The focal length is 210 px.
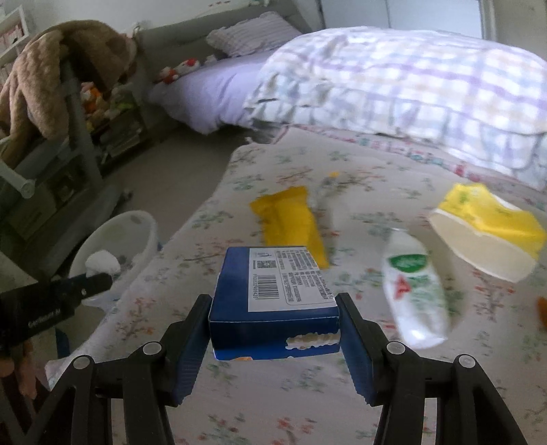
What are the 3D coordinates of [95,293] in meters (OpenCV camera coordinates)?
(-0.217, 0.080, 0.204)

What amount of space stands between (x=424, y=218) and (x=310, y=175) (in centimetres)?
15.5

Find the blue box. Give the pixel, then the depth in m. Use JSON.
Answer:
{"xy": [274, 301], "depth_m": 0.098}

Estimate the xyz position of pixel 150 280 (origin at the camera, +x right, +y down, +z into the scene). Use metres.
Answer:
(-0.141, 0.060, 0.226)

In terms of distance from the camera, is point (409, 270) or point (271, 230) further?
point (271, 230)

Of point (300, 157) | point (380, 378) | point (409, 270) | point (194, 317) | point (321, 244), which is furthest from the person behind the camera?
point (300, 157)

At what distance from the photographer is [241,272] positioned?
4.79 inches

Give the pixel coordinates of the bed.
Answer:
(274, 394)

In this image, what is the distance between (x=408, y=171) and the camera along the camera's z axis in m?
0.260

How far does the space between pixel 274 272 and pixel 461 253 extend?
0.637ft

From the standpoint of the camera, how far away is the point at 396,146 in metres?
0.292

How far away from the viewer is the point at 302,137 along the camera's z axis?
1.179ft

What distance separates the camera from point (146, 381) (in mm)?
50

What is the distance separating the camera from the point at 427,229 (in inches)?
7.90

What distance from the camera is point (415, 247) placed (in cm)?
16.8

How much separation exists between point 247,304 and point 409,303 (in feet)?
0.408

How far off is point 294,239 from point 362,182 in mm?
120

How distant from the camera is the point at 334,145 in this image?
0.330 m

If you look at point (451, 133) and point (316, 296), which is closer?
point (316, 296)
